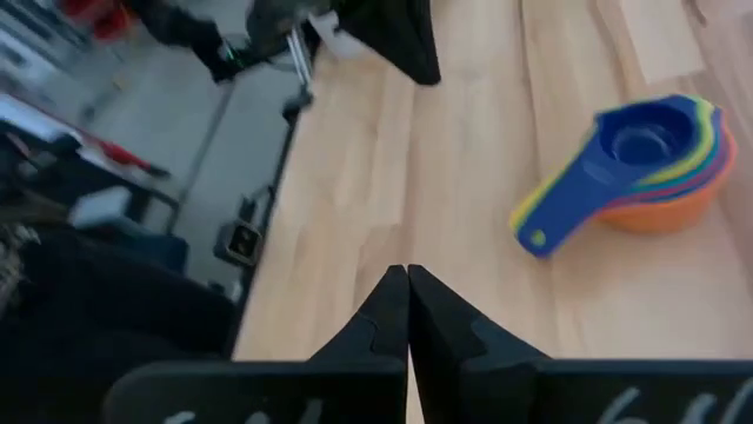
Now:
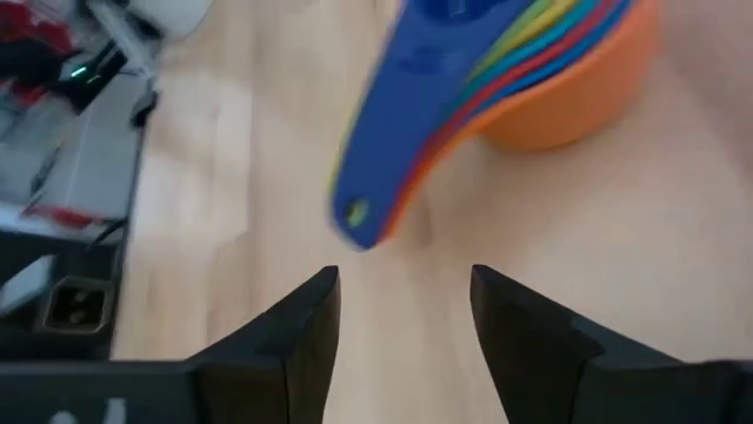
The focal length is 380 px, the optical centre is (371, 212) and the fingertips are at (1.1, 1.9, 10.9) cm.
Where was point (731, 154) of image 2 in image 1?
[740, 264]
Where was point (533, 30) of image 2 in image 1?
[661, 178]
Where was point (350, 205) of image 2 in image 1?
[533, 232]
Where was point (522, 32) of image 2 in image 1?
[656, 178]
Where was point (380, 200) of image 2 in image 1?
[553, 235]
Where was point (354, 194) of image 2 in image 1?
[538, 227]
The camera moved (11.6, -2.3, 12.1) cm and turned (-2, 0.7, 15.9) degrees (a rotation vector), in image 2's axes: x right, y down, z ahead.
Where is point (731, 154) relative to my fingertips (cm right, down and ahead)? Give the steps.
Match in image 1: (740, 264)
Lens distortion: small
Without the rotation = (740, 264) rotated by (2, -0.7, -15.9) degrees = (730, 149)
Disparity in y = 149 - 154 = -5 px, too small to triangulate
Depth ≈ 12.8 cm
Right of the camera ≈ 12.3 cm
Down from the camera ≈ -2.0 cm
From the fingertips = (right, down, depth) - fingertips = (12.3, -2.0, 12.8) - (1.1, 1.9, 10.9) = (11.2, -3.9, 1.9) cm
Would closing now pinch that exact spot? no
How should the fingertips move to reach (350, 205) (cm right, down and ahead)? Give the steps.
Match in image 1: (533, 232)
Lens distortion: small
Without the rotation = (533, 232) rotated by (2, -0.7, -15.9) degrees = (525, 175)
Disparity in x = 525 - 350 = 175 px
Pixels from centre = 525 - 371 = 154 px
Depth = (focal length * move right - pixels from centre * move ahead) / disparity = (380 * 11.6 - 154 * 12.1) / 175 = (4408 - 1863.4) / 175 = 2544.6 / 175 = 14.5 cm
Right of the camera = (x - centre x) * depth / focal length = (350 - 371) * 14.5 / 380 = -0.8 cm
Down from the camera = (y - centre y) * depth / focal length = (205 - 212) * 14.5 / 380 = -0.3 cm
From the fingertips = (right, down, depth) - fingertips = (-0.8, -0.3, 14.5) - (1.1, 1.9, 10.9) = (-1.9, -2.2, 3.6) cm
Would closing now pinch that exact spot? no
